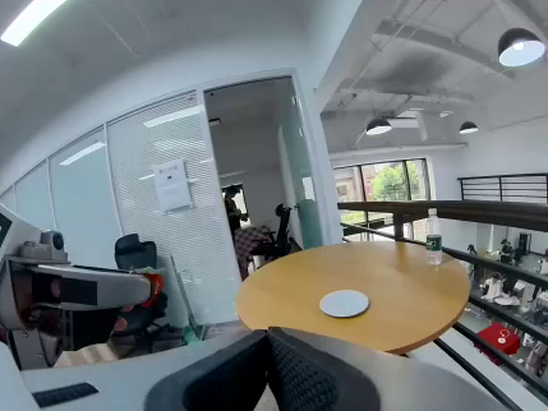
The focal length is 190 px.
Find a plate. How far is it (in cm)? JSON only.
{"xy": [346, 305], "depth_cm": 55.6}
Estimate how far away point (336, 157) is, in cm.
452.0
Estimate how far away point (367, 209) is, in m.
1.435
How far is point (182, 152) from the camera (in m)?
1.651
